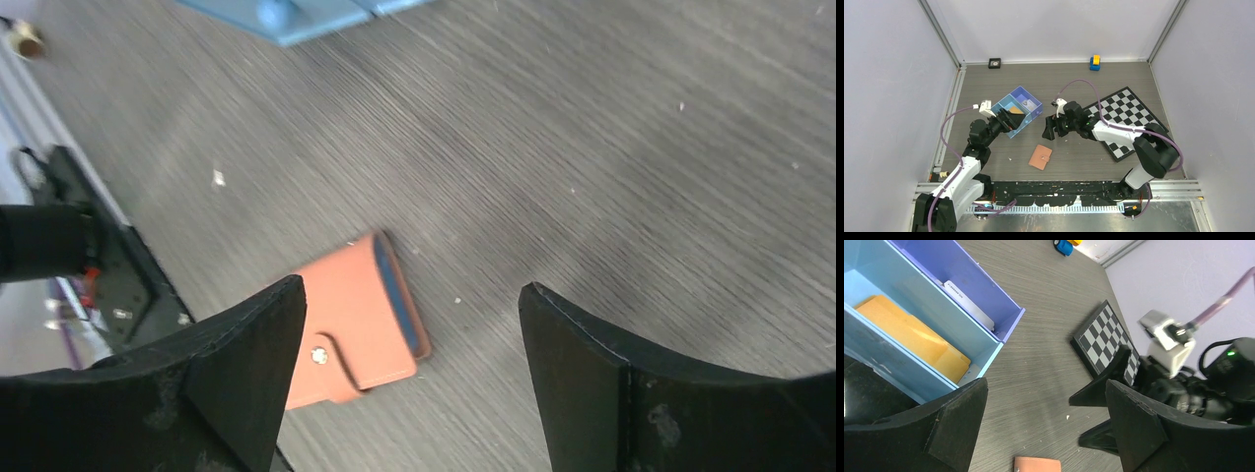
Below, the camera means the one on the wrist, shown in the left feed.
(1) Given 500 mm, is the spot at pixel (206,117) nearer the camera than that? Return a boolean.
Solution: True
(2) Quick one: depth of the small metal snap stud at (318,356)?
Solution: 237 mm.
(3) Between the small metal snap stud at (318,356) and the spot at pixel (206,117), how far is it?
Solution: 196 mm.
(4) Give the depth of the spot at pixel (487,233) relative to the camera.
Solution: 211 mm.
